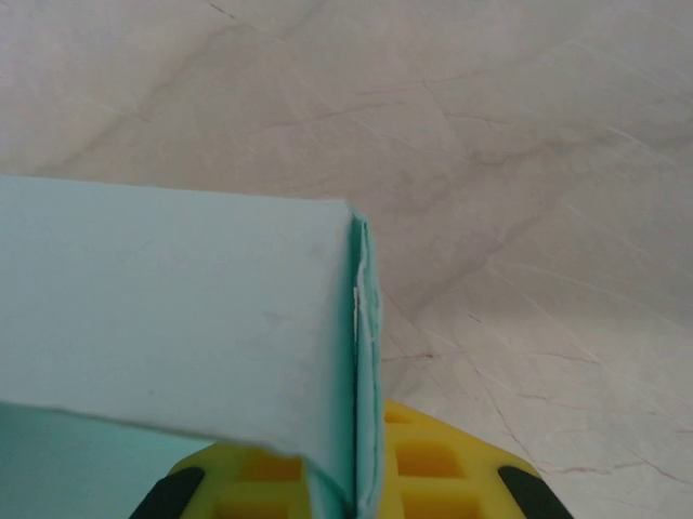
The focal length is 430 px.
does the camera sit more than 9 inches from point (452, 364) no
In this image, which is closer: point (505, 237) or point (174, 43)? point (505, 237)
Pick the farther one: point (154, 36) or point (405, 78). Farther: point (154, 36)
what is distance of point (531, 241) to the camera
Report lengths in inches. About 6.6 inches.
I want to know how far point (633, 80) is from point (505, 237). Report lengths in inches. Approximately 3.1 inches.
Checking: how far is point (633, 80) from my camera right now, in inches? That's 6.4 inches.
